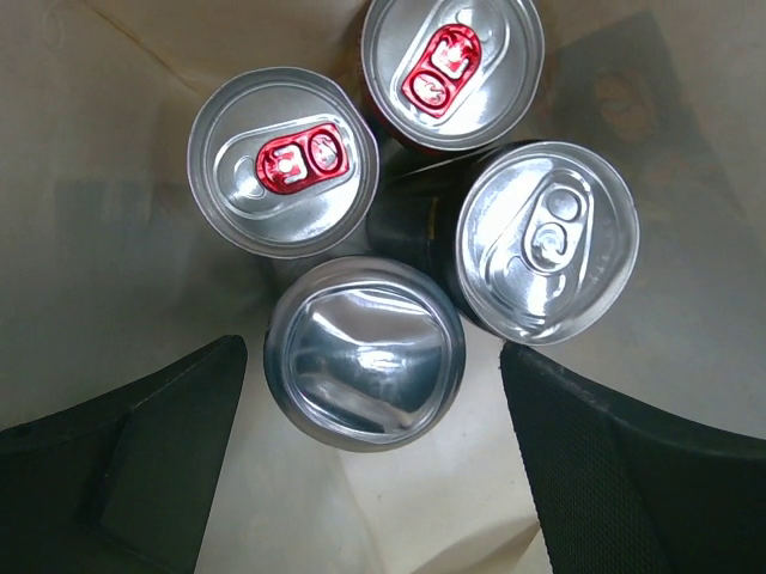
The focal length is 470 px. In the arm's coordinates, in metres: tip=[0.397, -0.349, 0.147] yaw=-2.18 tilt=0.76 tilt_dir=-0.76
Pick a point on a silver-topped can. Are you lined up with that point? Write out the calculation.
Silver-topped can: at (283, 160)
Where the gripper would land, going straight down: (369, 347)
Gap right in the picture ~ -0.025 m
Gap up in the picture ~ 0.056 m
Picture right, in the arm's axes = (cos(yaw), sin(yaw)) = (cos(-2.18), sin(-2.18)) = (-0.572, -0.820)
Picture up, in the arm's axes = (-sin(yaw), cos(yaw)) = (0.820, -0.572)
Move = gap right * picture right + gap up * picture up = -0.025 * (-0.572, -0.820) + 0.056 * (0.820, -0.572) = (0.060, -0.012) m
Goal = tip + move = (0.397, -0.349) + (0.060, -0.012) = (0.457, -0.361) m
Distance to move = sqrt(0.060**2 + (-0.012)**2) = 0.061 m
Lined up (within 0.02 m)? 0.061 >= 0.02, so no
